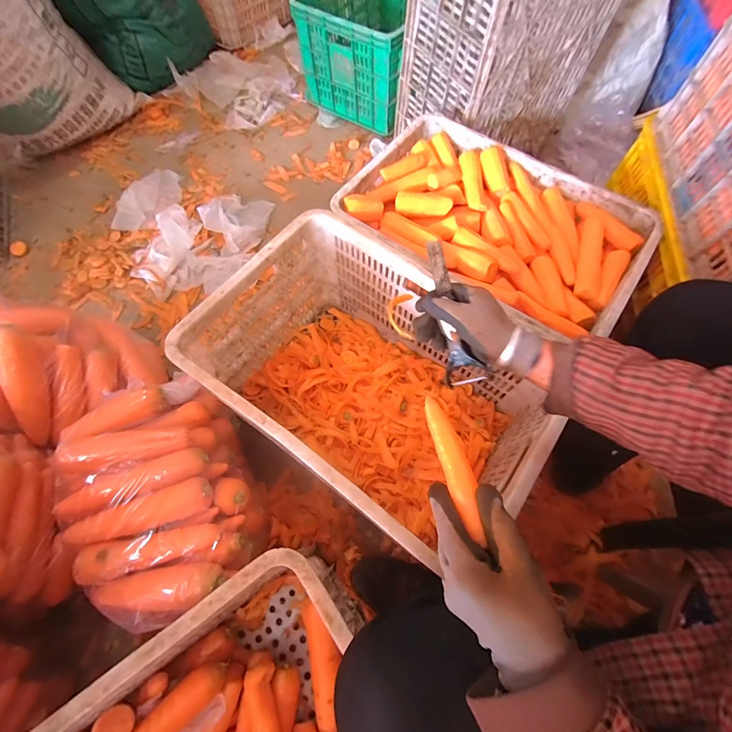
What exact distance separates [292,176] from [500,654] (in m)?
1.150

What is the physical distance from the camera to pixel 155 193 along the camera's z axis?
0.998 m

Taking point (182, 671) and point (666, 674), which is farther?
point (182, 671)

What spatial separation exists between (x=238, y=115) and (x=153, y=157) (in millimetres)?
300

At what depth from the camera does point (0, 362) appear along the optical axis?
0.521 metres

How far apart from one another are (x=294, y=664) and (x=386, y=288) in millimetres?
655

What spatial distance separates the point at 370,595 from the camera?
0.594m

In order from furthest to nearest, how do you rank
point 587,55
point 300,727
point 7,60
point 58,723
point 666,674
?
point 7,60
point 587,55
point 300,727
point 58,723
point 666,674

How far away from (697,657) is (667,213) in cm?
65.6

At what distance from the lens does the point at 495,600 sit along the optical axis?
0.250 meters

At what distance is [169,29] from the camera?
1.115 metres

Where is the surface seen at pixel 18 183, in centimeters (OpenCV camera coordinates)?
(-99.9, -52.6, 102.8)

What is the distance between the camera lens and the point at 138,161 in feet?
3.531

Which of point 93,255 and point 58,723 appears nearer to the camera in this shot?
point 58,723

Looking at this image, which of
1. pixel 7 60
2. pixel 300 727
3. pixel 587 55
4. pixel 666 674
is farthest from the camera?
pixel 7 60

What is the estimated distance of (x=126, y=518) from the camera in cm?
49.6

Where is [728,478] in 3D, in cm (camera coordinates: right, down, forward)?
(28.6, 8.9, 28.2)

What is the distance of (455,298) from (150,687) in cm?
68.2

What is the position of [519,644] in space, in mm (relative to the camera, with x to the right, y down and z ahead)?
(104, 189, 242)

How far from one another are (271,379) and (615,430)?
0.592m

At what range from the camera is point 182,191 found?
1024 mm

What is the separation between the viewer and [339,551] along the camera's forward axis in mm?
648
